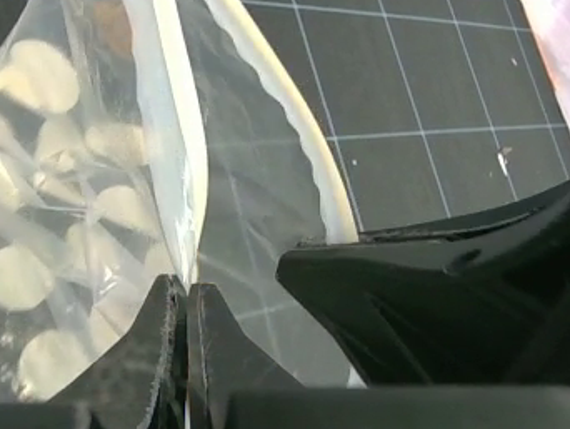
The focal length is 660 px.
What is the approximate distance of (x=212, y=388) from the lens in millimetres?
85

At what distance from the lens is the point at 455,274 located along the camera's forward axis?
0.511 ft

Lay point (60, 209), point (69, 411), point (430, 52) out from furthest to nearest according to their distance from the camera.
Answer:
point (430, 52) → point (60, 209) → point (69, 411)

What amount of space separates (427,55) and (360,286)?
454 millimetres

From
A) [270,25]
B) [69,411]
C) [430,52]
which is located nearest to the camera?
[69,411]

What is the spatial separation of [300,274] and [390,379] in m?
0.040

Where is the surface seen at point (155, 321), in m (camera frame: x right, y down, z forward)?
(-0.023, 0.019, 0.114)

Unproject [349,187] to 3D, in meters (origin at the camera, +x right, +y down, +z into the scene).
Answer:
(0.045, -0.019, 0.486)

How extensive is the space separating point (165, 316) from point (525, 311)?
0.078m

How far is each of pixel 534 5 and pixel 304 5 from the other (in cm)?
38.0

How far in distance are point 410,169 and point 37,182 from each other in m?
0.323

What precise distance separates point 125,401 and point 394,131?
0.478 m

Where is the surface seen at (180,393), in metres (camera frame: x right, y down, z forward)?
(-0.014, 0.024, 0.088)

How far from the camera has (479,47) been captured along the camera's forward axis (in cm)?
65.9

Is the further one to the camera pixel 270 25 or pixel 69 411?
pixel 270 25

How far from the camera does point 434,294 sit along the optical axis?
0.168m

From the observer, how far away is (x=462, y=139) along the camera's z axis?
1.952 feet

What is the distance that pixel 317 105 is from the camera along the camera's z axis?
1.606 feet

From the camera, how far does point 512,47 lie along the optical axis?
27.64 inches

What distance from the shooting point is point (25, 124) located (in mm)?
298

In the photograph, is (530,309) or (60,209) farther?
(60,209)

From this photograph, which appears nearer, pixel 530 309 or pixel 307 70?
pixel 530 309

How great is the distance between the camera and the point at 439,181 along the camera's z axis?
0.556 m
